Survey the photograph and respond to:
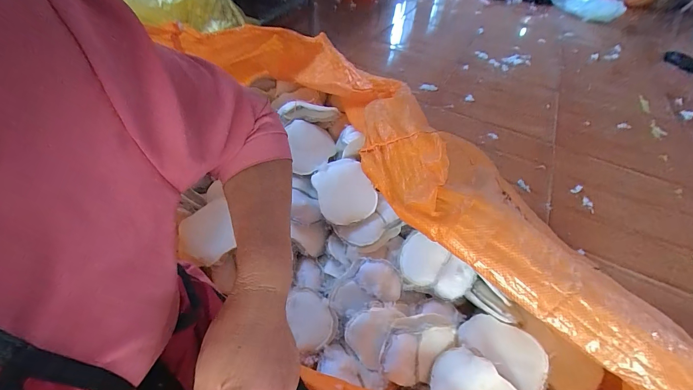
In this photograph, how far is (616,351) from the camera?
0.337 m

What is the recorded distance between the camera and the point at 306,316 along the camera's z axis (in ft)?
2.339

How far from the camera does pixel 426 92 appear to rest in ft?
5.981

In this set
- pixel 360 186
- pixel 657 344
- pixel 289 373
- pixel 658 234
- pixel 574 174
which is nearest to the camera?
pixel 289 373

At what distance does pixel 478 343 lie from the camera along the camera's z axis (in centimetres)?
69.1

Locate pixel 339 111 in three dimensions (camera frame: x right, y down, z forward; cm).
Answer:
(-1.9, -23.8, 89.9)

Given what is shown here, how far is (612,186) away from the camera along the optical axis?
4.154 feet

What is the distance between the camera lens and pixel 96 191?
20.0 centimetres

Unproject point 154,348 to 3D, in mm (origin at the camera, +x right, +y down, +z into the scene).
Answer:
(-146, 117, 241)

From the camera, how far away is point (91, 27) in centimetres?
18.3

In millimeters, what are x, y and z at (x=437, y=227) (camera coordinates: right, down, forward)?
(106, 37, 370)

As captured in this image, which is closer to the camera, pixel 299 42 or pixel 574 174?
pixel 299 42

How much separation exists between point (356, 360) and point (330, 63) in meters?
0.728

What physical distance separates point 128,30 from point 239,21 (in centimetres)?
152.9

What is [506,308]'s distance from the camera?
0.700 metres

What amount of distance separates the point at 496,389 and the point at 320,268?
0.442 meters

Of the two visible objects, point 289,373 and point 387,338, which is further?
point 387,338

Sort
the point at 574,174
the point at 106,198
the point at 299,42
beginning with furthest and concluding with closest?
the point at 574,174
the point at 299,42
the point at 106,198

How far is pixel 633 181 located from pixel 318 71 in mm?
1360

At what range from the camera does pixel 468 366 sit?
2.060 feet

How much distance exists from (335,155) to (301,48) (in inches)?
13.29

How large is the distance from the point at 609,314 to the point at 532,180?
1022mm

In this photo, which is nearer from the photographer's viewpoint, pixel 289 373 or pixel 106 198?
pixel 106 198
